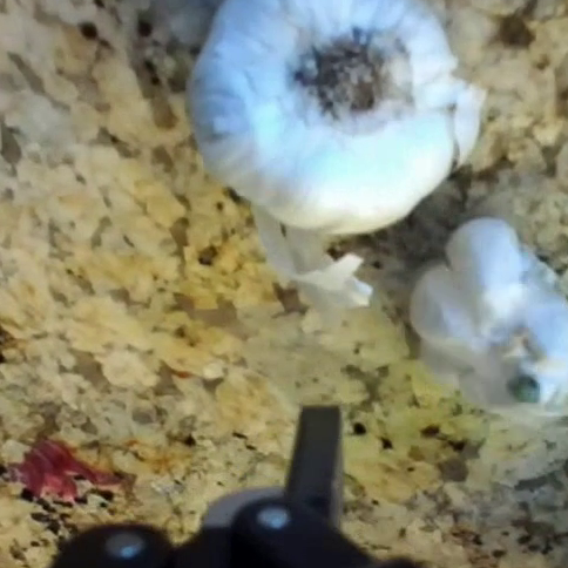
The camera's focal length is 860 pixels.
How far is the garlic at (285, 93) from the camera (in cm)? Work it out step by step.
Actual span ≈ 5.8 cm
Edge pixels: (207, 40), (430, 192)
Apparent span = √((430 - 207)² + (192 - 40)²) = 270 px
Distance = focal length · actual span / apparent span = 860 · 5.8 / 270 = 18.5 cm
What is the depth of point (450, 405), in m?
0.278
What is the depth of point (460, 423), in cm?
28.3
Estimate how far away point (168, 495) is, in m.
0.319
